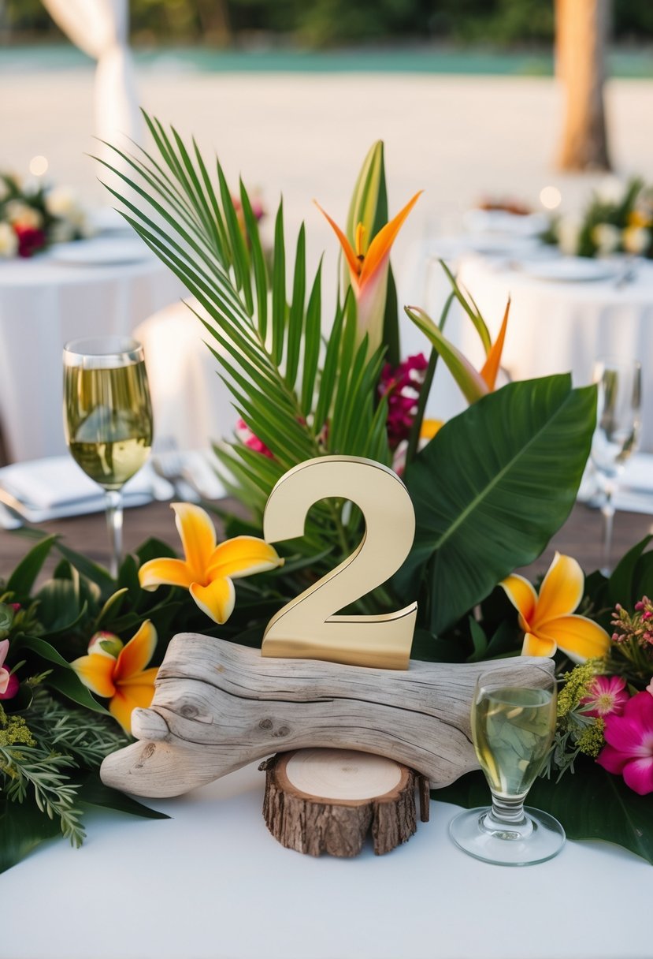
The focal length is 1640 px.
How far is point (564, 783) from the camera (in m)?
1.447
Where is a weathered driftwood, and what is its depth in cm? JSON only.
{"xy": [296, 714], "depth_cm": 141.1}
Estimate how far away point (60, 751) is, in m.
1.450
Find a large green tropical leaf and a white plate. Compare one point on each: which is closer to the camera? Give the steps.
Large green tropical leaf: pixel (495, 490), depth ≈ 150.9 cm
White plate: pixel (100, 251), depth ≈ 383.6 cm
Comparison: 150.9 < 383.6
Answer: large green tropical leaf
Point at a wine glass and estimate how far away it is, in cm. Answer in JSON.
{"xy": [107, 419], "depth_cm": 164.7}
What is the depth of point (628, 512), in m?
2.066
